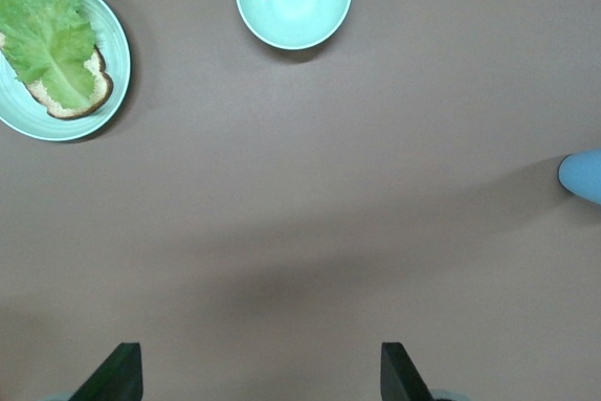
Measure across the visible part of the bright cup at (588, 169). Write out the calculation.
Real size: about 6.3 cm
Endpoints: (588, 151), (588, 200)
Size in the image = 200 - 151 = 49 px
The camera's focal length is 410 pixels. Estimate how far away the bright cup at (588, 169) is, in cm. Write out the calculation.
Distance from the camera = focal length * real size / size in the image = 410 * 6.3 / 49 = 52.7 cm
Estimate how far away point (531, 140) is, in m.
0.551
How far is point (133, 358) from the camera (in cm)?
14.4
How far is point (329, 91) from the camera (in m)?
0.537
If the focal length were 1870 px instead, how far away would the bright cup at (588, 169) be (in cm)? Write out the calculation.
Distance from the camera = focal length * real size / size in the image = 1870 * 6.3 / 49 = 240.4 cm
